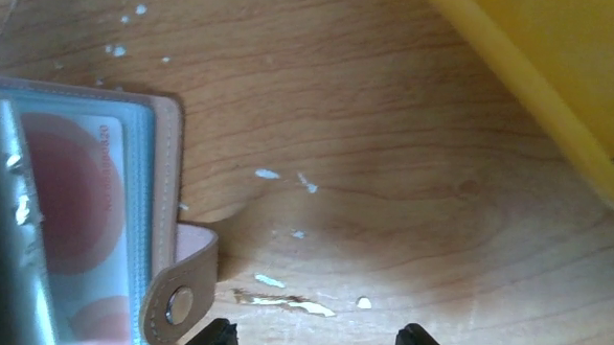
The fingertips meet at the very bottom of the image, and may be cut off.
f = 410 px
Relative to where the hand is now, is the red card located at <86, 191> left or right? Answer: left
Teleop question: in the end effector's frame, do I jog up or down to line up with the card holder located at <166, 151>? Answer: up
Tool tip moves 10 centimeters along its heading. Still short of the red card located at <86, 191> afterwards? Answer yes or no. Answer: no
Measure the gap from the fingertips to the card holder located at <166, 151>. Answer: 3.1 inches
